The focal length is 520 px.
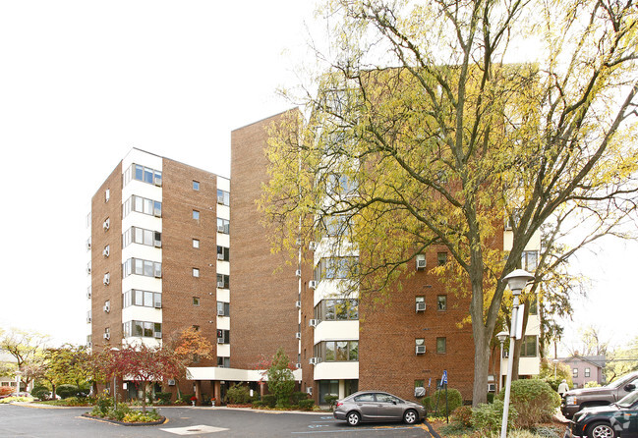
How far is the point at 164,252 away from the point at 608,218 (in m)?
34.4

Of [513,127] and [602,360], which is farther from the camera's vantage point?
[602,360]

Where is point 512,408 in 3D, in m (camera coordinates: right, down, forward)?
(5.43, 5.30, 14.62)

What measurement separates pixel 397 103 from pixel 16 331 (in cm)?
7083

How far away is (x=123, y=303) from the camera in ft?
141

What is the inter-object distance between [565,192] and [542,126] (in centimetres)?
212

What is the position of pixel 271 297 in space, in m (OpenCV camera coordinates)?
(-3.79, 6.28, 41.94)

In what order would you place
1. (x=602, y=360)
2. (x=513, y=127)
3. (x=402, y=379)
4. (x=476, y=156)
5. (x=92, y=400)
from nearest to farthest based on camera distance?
(x=513, y=127)
(x=476, y=156)
(x=402, y=379)
(x=92, y=400)
(x=602, y=360)

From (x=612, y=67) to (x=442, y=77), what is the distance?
16.0 ft

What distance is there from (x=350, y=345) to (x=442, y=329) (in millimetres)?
5341

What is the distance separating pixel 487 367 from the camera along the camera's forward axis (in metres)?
17.0

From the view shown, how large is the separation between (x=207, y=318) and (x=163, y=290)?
4792 mm

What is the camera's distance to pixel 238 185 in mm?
46562

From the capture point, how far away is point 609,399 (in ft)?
57.2

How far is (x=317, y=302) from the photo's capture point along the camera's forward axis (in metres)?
33.0

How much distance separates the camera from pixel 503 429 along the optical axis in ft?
36.1

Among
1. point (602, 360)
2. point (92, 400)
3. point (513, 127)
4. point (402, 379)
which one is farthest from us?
point (602, 360)

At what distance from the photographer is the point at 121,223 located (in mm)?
44656

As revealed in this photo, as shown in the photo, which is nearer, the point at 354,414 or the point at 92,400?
the point at 354,414

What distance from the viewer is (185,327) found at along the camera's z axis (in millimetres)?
43281

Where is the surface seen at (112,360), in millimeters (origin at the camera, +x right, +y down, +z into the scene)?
(-10649, 7327, 26922)

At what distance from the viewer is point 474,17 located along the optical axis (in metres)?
15.6

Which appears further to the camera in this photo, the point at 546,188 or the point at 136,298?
the point at 136,298
